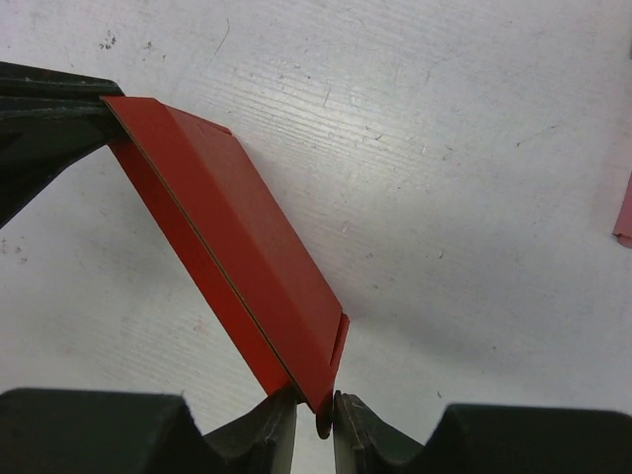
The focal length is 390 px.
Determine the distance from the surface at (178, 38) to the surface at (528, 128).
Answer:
18.7 cm
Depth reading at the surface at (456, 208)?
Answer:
19.8 cm
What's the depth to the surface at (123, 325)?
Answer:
23.8 cm
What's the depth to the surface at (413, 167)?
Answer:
19.8 cm
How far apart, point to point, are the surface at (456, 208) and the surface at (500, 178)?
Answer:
2.5 cm
